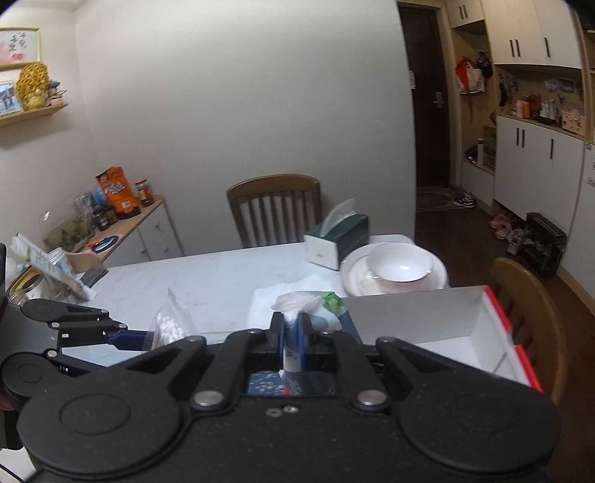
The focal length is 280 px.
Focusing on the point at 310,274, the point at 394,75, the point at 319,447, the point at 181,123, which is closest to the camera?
the point at 319,447

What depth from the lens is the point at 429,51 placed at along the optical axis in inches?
80.39

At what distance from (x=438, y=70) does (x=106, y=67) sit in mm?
2947

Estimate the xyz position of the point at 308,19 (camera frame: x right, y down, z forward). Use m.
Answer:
(0.070, -1.018, 0.881)

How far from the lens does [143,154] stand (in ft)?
3.898

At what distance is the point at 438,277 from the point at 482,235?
199.2cm

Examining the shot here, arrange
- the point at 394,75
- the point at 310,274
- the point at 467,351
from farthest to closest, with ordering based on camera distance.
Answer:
the point at 394,75 > the point at 310,274 > the point at 467,351

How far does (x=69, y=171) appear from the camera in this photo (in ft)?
3.134

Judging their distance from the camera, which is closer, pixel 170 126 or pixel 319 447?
pixel 319 447

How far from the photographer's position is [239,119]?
1129 mm

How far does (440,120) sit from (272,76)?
2.307 metres

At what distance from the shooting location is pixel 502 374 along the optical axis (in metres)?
0.251

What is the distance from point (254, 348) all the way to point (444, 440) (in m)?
0.067

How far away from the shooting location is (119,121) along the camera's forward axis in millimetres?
1087

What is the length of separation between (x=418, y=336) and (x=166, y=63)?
4.585 feet

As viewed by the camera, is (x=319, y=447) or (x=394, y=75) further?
(x=394, y=75)

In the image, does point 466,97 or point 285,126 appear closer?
point 285,126

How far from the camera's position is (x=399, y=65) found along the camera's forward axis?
974 millimetres

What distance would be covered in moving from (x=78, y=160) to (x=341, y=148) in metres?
1.303

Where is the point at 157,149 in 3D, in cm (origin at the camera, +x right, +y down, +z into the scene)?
(-65.9, -51.5, 118.1)

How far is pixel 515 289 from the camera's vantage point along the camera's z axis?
0.451 m

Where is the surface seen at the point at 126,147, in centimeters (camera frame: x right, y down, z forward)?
(-84.7, -54.6, 116.1)

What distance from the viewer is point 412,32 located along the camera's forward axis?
76.93 inches
